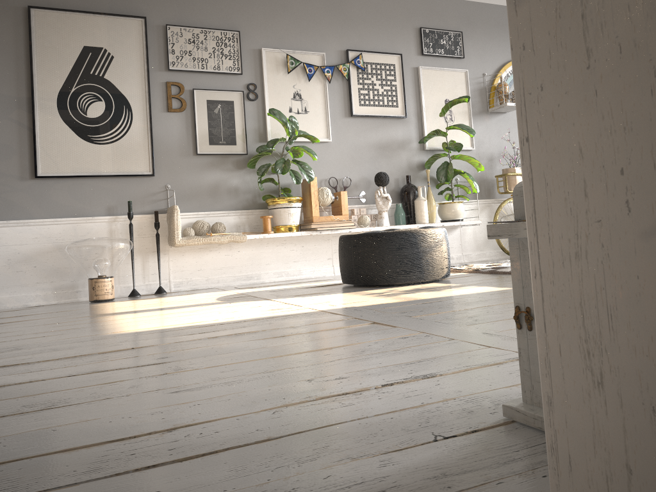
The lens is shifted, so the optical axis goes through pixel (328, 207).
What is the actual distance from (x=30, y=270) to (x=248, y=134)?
1.89m

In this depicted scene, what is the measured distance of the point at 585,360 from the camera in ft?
1.69

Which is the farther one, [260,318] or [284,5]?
[284,5]

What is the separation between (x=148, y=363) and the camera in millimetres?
1612

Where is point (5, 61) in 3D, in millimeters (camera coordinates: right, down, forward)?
(-2261, -1020, 3973)

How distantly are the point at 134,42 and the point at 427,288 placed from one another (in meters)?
2.90

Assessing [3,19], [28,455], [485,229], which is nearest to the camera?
[28,455]

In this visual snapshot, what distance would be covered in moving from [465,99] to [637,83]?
15.8 feet

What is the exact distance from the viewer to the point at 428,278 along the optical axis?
3459 millimetres

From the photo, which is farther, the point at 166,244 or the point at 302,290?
the point at 166,244

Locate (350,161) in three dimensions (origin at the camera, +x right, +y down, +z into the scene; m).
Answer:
(0.20, -0.41, 5.03)

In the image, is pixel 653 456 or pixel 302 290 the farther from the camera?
pixel 302 290

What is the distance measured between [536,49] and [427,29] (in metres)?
5.22

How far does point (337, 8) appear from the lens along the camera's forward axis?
5107mm

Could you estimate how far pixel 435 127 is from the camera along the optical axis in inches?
214

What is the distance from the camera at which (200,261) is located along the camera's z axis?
14.5ft

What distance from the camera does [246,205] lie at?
4.61 m

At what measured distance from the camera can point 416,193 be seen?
5.07 metres

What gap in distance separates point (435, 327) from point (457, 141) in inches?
153

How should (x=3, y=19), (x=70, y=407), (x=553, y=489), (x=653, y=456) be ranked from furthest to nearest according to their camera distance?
(x=3, y=19) > (x=70, y=407) > (x=553, y=489) > (x=653, y=456)

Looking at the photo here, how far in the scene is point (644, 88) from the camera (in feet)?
1.48

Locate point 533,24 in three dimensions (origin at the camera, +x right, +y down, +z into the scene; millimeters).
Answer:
(201, -179, 555)

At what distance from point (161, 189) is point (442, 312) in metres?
2.80
